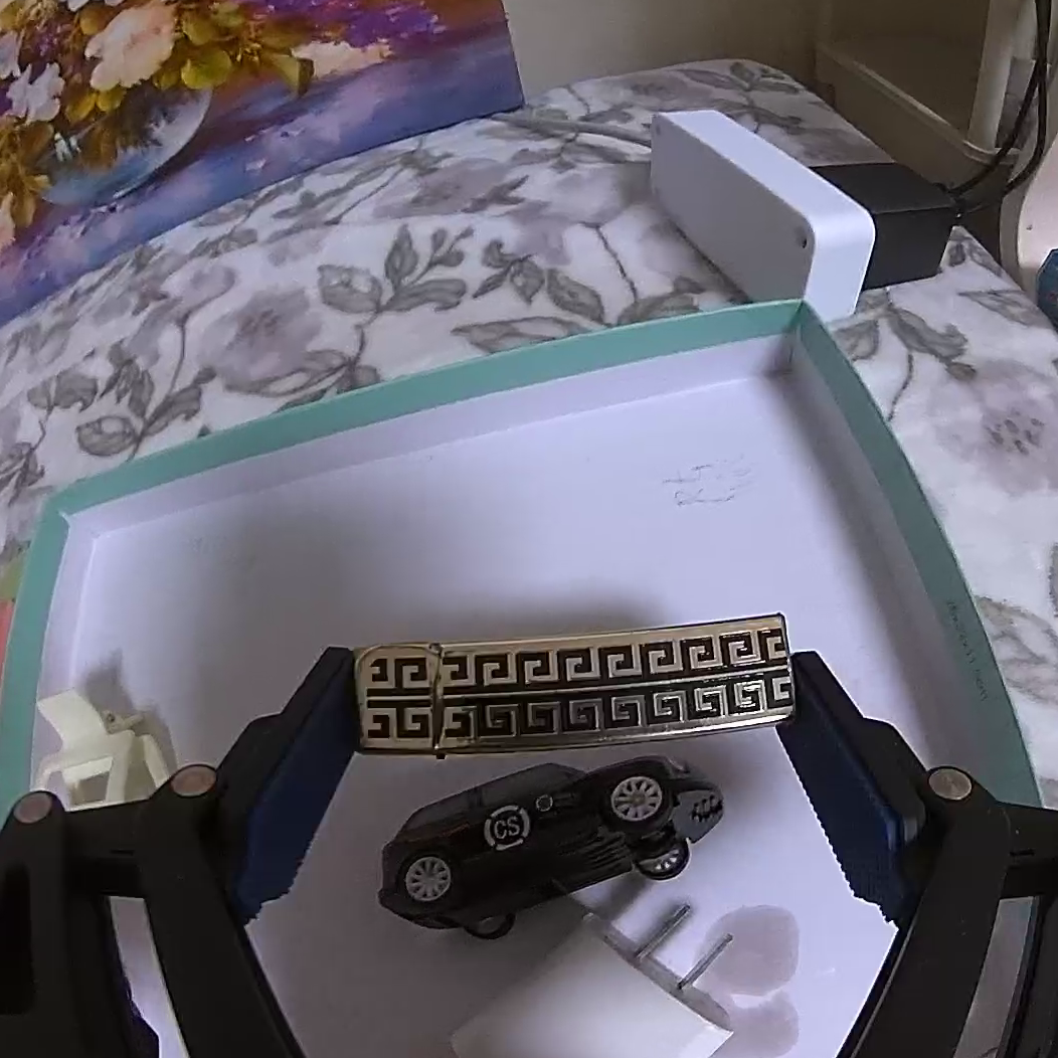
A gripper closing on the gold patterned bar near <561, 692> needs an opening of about 2.0 centimetres.
